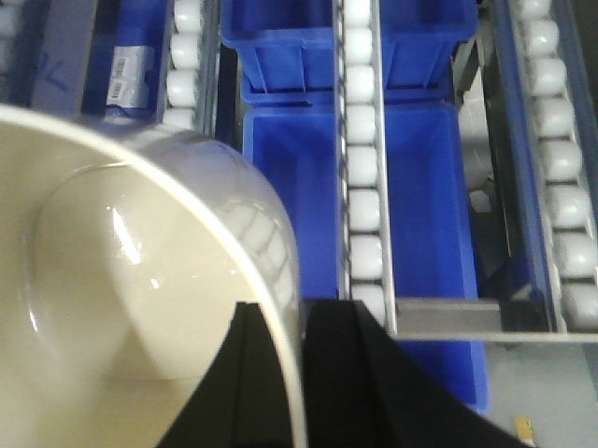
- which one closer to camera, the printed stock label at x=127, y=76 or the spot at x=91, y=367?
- the spot at x=91, y=367
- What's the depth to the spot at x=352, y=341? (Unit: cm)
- 9.5 centimeters
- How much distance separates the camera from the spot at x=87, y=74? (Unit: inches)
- 14.1 inches
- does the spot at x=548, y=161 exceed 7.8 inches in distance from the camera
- yes
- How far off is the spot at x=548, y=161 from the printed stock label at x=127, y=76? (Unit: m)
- 0.888 meters
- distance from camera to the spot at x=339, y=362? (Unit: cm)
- 8.9 centimeters
